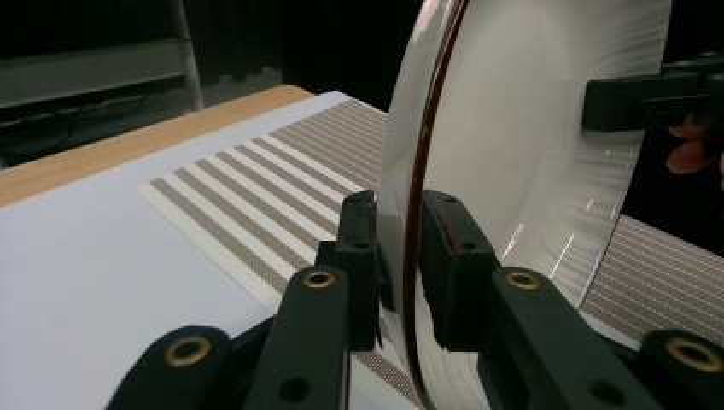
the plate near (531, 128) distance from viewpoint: 191 mm
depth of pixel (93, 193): 361 mm
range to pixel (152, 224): 370 mm
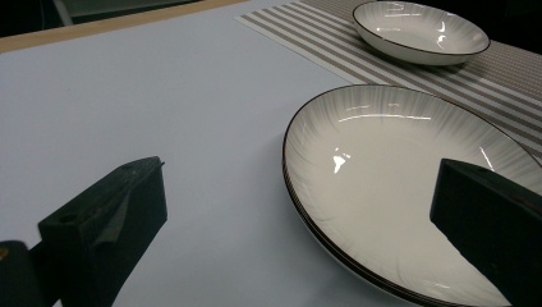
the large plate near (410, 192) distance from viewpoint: 256 mm
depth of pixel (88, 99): 308 mm
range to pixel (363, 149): 279 mm
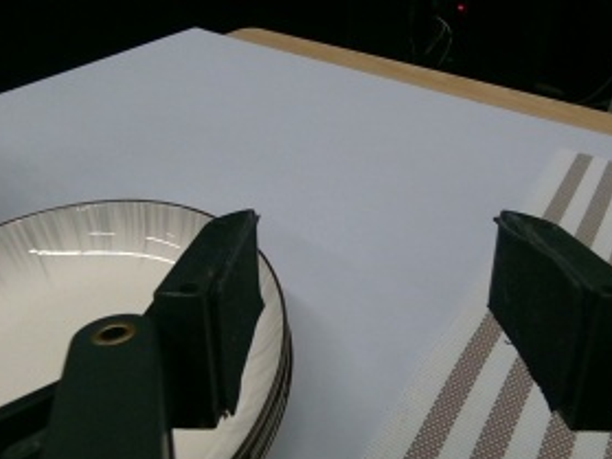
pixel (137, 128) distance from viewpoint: 409 mm
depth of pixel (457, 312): 247 mm
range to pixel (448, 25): 1775 mm
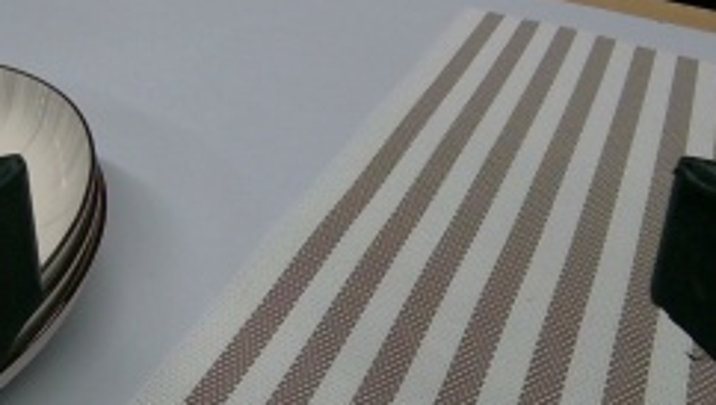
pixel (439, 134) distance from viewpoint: 315 mm
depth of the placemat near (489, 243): 263 mm
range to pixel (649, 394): 218 mm
